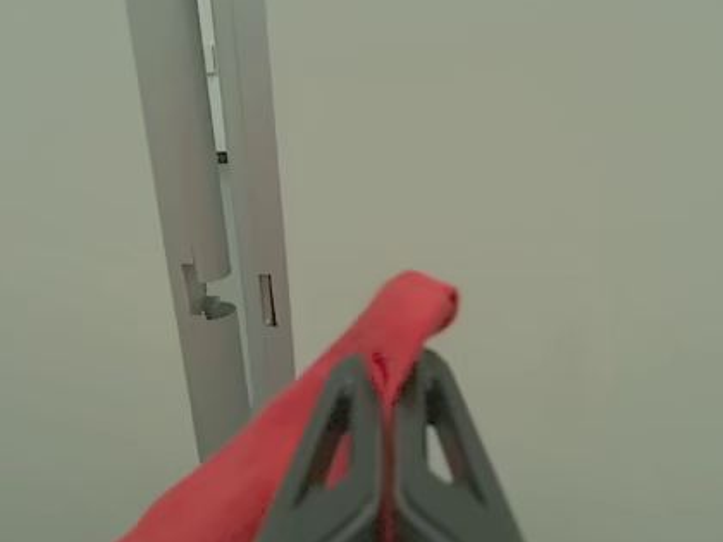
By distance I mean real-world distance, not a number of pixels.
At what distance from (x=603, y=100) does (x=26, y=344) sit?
39.6 centimetres

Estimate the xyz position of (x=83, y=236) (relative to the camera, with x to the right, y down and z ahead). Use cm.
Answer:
(-17.4, -2.1, 53.1)

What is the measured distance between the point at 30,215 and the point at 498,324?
0.977 feet

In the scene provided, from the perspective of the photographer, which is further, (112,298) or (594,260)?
(112,298)

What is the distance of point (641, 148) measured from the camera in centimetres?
44.7

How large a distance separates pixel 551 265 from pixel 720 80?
12.8 cm

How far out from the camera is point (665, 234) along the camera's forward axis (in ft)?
1.512

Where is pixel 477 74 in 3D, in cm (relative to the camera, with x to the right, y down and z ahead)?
(6.1, -10.2, 44.8)

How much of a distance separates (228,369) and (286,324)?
5.3cm

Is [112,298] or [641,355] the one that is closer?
[641,355]

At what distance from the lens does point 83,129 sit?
1.660ft

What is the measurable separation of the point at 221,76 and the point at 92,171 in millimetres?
106

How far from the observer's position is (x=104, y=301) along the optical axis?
1.787 feet

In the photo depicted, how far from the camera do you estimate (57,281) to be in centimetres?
54.5

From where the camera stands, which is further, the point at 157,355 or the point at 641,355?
the point at 157,355

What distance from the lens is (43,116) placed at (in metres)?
0.508

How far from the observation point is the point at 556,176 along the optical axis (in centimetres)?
46.0

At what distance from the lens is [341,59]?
0.458 metres

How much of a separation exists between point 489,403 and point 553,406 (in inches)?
1.50

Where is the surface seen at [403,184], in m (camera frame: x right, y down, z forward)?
(0.024, -0.047, 0.476)

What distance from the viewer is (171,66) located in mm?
480
